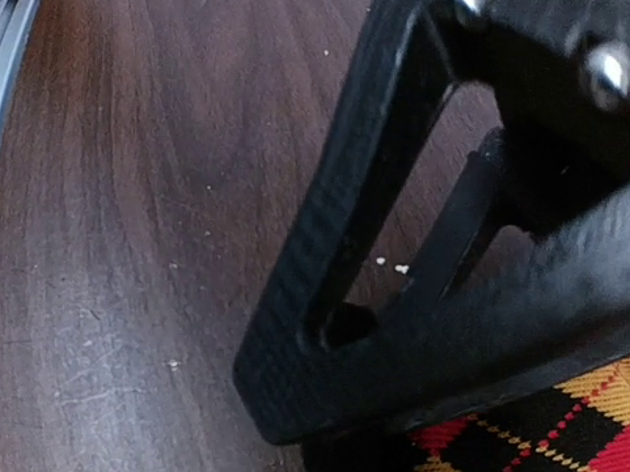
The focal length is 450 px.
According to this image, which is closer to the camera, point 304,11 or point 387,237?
point 387,237

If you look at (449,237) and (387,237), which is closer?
(449,237)

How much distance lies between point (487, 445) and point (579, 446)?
3.0 cm

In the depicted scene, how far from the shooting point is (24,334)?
103 millimetres

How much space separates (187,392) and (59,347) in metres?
0.038

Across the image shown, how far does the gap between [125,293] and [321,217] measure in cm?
7.6

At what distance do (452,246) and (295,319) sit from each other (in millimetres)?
49

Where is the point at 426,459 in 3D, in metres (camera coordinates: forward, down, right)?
(0.094, 0.053, 0.027)

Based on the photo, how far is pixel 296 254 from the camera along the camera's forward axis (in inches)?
2.51

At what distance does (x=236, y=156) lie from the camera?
0.142m

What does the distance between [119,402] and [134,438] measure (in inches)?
0.40

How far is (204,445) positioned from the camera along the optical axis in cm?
9.7

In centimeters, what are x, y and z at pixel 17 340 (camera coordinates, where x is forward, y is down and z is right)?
(10.2, 2.8, -8.3)

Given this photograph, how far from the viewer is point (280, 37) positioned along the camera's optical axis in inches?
7.08

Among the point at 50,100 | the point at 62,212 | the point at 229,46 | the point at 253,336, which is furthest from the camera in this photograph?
the point at 229,46

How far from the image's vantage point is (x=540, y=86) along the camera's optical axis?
0.151 ft

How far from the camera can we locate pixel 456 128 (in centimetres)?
16.3

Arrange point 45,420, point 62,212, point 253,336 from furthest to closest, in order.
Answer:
1. point 62,212
2. point 45,420
3. point 253,336

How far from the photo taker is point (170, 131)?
0.145m

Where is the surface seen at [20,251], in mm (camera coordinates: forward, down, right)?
(115, 4, -90)

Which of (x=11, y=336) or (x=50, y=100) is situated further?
(x=50, y=100)

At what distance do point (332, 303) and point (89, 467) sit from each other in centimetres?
7.9

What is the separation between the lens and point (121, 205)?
0.128 m
